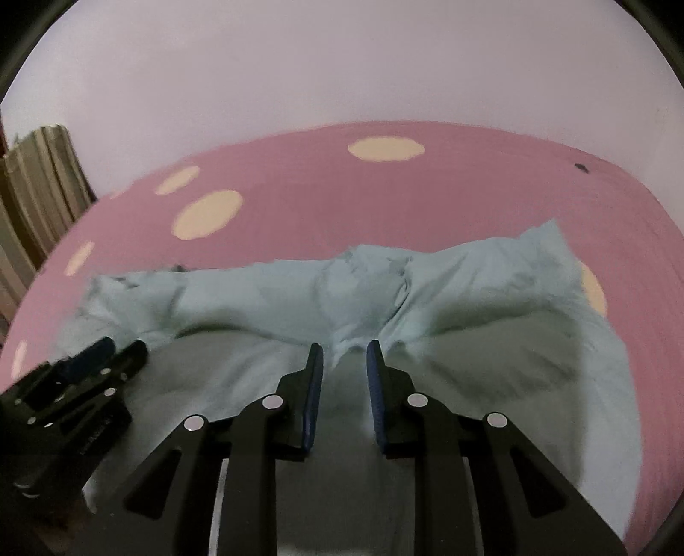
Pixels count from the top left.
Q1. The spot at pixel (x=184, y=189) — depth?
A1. 14.1 inches

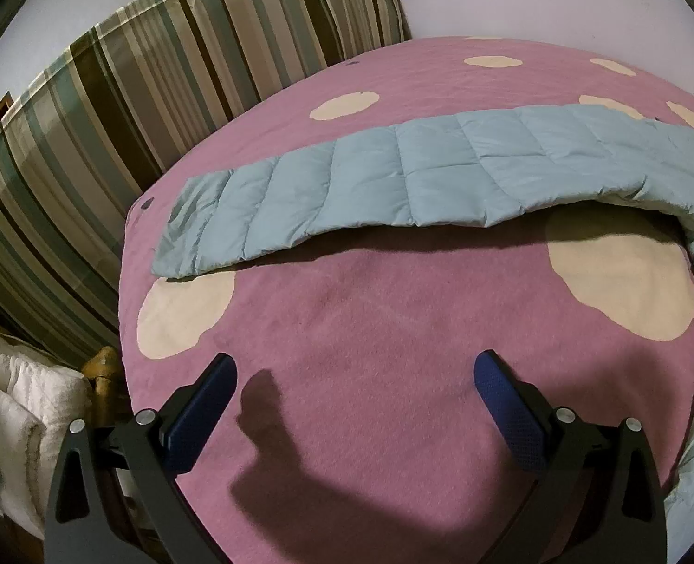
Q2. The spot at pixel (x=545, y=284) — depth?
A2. 4.2 inches

